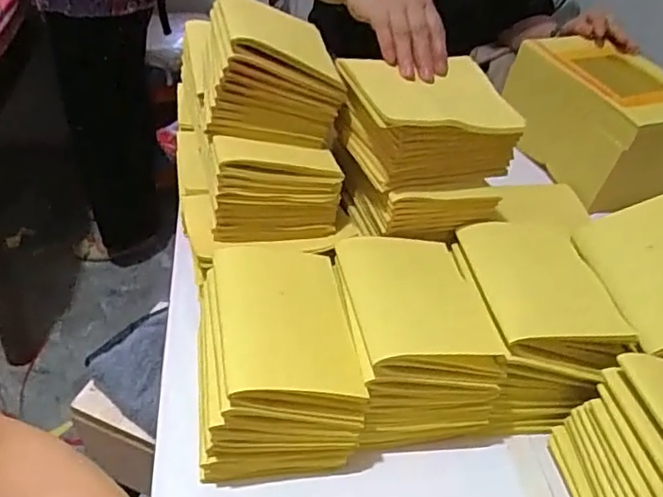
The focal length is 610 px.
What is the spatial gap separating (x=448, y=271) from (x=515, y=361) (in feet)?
0.33

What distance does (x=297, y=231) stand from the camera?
59.7 cm

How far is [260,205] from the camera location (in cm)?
57.5

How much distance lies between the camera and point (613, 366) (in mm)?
500

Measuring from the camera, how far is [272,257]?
582mm

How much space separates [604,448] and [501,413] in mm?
85

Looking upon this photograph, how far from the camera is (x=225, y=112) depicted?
0.58 metres

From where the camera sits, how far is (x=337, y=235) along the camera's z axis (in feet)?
1.96

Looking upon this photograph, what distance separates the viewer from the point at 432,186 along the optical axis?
606mm

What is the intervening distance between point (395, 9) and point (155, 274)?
4.826 ft

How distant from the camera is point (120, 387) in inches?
31.13

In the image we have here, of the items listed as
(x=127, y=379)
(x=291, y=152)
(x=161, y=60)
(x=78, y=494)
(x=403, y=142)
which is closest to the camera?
(x=78, y=494)

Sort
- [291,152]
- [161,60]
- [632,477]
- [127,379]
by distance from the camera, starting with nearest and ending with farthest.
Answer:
1. [632,477]
2. [291,152]
3. [127,379]
4. [161,60]

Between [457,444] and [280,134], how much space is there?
1.091ft

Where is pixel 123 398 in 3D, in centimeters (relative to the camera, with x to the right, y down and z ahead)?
(-26.7, 19.2, 78.3)

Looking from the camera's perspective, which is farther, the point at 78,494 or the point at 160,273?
the point at 160,273

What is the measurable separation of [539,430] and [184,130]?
525 mm

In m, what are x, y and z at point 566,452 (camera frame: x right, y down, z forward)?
(0.204, 0.177, 0.531)

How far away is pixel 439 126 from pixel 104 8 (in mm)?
1075

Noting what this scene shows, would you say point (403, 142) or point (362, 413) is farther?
point (403, 142)

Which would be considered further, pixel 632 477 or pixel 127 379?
pixel 127 379

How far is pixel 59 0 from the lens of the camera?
1341 mm

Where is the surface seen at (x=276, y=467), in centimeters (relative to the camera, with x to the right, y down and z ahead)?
(-4.4, 17.5, 49.1)
